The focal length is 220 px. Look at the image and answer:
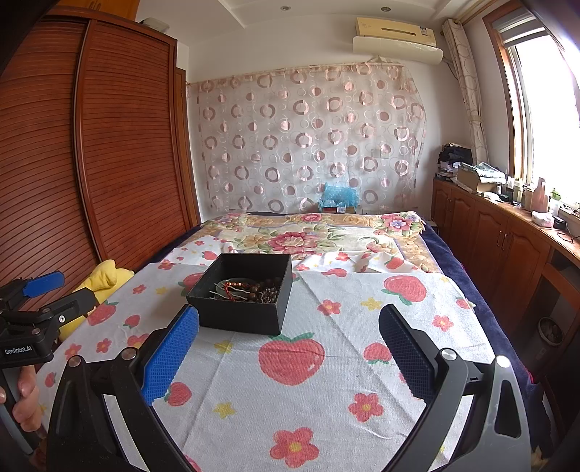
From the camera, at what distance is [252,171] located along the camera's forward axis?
212.0 centimetres

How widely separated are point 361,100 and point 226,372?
2.174 meters

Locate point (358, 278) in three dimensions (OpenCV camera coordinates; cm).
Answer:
(12.4, 6.0, 38.1)

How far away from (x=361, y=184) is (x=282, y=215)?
3.090ft

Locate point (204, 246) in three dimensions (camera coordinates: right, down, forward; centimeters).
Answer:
(-44.0, 1.1, 110.4)

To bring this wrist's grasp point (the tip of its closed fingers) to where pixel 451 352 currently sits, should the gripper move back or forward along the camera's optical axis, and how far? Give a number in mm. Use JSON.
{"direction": "back", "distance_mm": 70}

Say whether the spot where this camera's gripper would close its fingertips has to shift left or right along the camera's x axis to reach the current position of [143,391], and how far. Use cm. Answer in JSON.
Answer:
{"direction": "left", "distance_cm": 5.0}

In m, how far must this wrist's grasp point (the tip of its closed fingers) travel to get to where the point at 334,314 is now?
0.199

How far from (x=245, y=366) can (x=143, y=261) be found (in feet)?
3.402

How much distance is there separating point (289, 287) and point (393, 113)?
2.042 m

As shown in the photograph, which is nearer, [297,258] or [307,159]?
[297,258]

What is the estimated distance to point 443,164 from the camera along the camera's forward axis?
5.377 feet

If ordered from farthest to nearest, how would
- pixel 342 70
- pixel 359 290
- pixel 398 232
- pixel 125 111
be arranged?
pixel 342 70, pixel 398 232, pixel 125 111, pixel 359 290

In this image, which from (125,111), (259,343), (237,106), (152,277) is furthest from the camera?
(237,106)

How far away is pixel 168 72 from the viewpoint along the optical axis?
3.065ft

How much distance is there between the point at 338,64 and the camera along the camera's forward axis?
153.4 cm

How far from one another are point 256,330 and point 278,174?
77.90 inches

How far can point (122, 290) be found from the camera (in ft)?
1.260

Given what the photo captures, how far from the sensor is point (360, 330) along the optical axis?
0.272 m

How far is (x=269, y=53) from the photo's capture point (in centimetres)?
158.9

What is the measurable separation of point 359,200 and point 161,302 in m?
2.007

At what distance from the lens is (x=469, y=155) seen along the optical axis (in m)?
1.397

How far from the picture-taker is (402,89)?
4.930 ft

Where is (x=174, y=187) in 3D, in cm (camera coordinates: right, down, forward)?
(-71.6, -35.5, 123.8)

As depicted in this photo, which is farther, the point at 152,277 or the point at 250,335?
the point at 152,277

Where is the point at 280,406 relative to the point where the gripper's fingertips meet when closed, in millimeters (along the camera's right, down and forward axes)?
(-10, 127, 55)

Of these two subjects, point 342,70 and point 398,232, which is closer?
point 398,232
